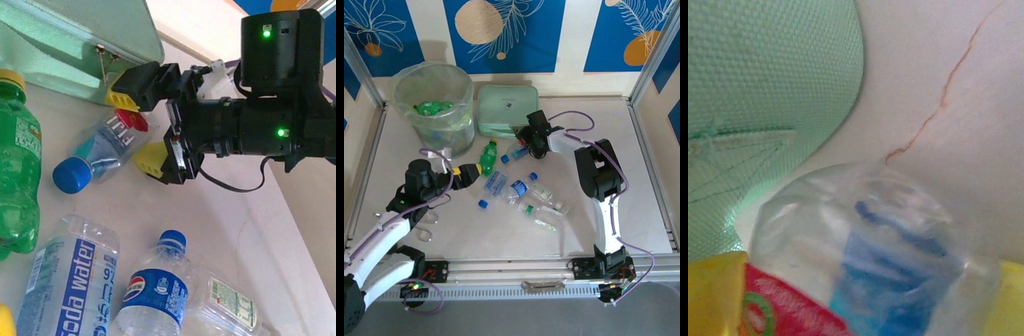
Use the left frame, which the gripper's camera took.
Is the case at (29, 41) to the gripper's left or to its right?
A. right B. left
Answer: B
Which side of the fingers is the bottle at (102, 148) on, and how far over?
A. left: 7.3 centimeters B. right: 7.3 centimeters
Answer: A
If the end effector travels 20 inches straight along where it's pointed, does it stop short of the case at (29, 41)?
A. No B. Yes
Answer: A
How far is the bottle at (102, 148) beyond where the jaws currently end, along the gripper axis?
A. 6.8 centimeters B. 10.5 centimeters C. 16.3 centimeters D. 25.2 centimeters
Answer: D
